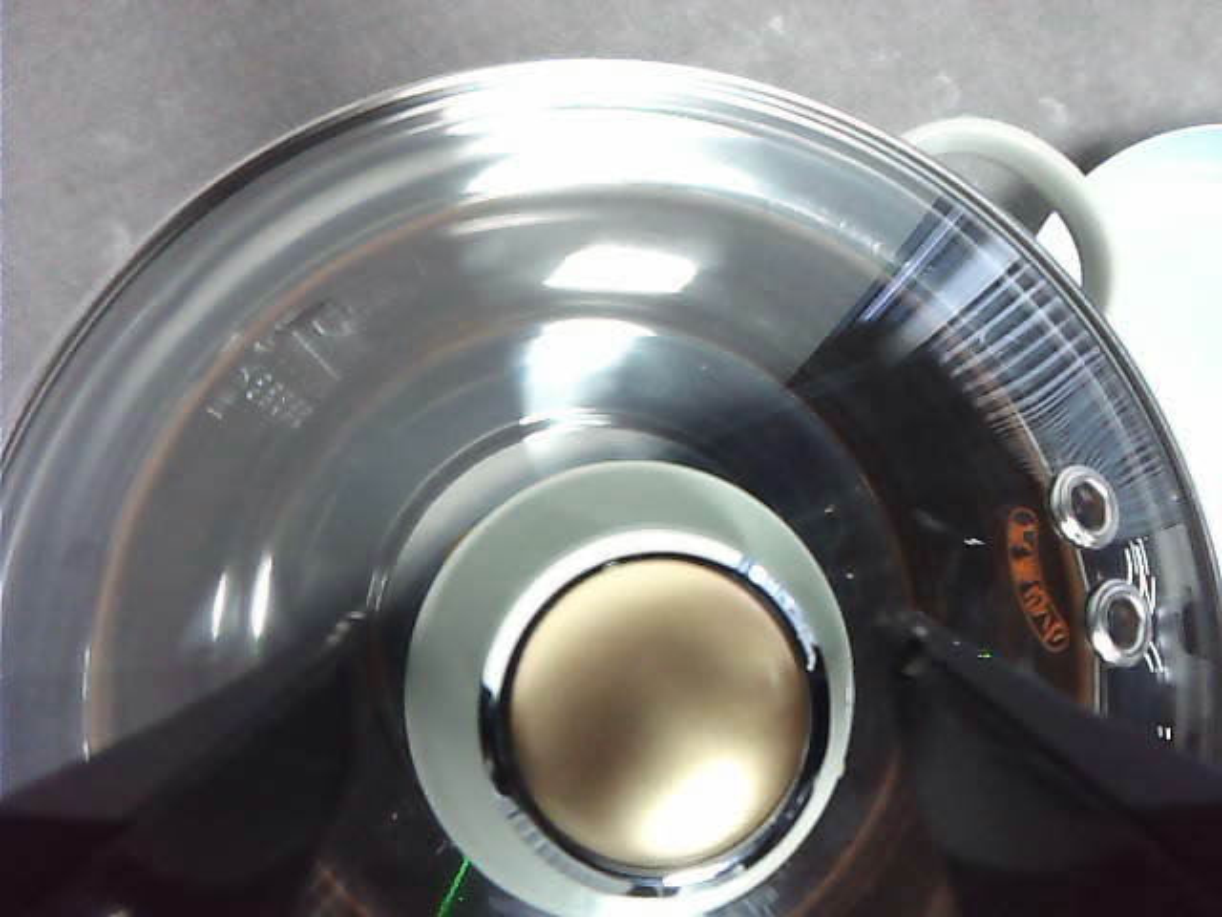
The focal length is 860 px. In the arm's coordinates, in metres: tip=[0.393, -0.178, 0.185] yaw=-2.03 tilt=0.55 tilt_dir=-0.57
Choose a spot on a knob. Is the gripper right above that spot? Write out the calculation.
Knob: pixel (659, 709)
Going straight down, the gripper lands at: (624, 634)
Error right in the picture ≈ 0.003 m
Error up in the picture ≈ -0.010 m
Picture right, in the arm's axes = (cos(yaw), sin(yaw)) = (cos(-2.03), sin(-2.03)) = (-0.443, -0.896)
Picture up, in the arm's axes = (-sin(yaw), cos(yaw)) = (0.896, -0.443)
Move = error right × picture right + error up × picture up = 0.003 × (-0.443, -0.896) + (-0.010) × (0.896, -0.443) = (-0.010, 0.002) m
Goal = tip + move = (0.393, -0.178) + (-0.010, 0.002) = (0.383, -0.176) m
Distance to move = √((-0.010)² + 0.002²) = 0.010 m
Lined up (within 0.02 m)? 0.010 < 0.02, so yes
